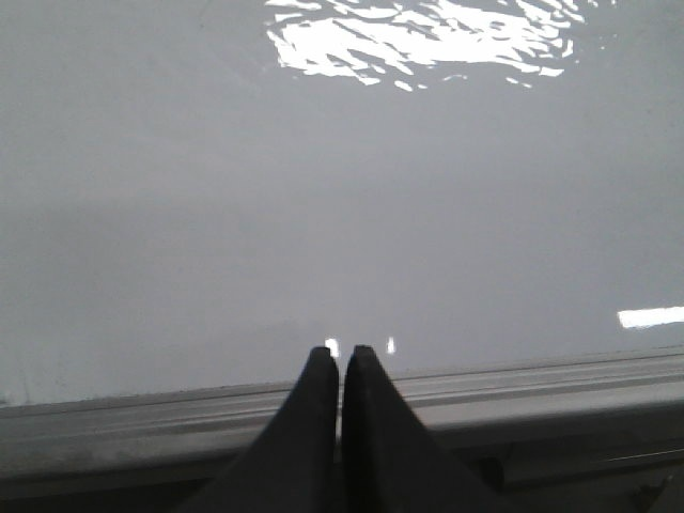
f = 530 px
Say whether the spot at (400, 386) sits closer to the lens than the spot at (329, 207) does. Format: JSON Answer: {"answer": true}
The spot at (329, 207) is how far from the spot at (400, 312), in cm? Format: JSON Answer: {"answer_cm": 5.7}
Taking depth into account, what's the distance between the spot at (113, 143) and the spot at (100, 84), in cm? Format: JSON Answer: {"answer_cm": 2.9}
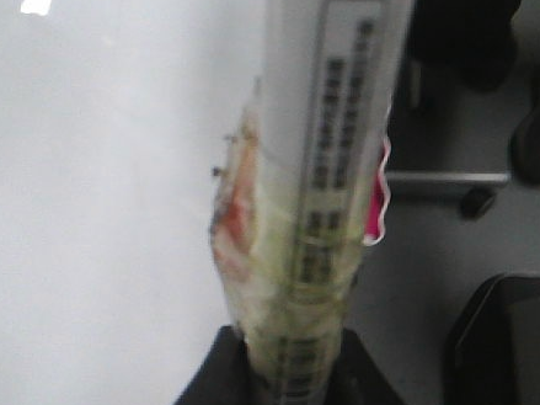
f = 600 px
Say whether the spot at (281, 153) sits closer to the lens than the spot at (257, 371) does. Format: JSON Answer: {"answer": true}
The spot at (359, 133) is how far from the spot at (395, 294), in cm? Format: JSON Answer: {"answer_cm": 106.4}
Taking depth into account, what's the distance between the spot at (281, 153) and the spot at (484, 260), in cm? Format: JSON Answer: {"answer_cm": 109.9}
